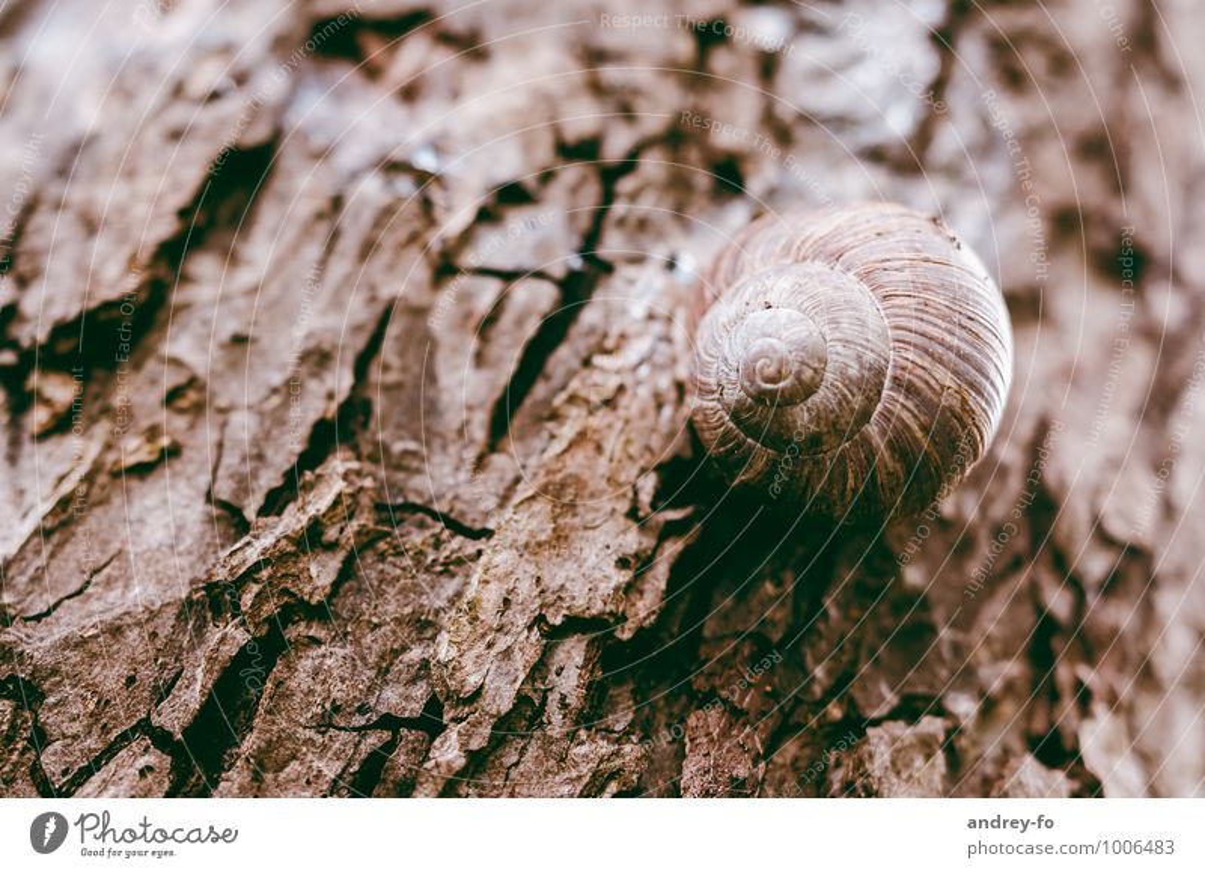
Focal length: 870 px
**Give your best guess for how wide the snail shell is. Tell me briefly.**
About 3.6 cm across.

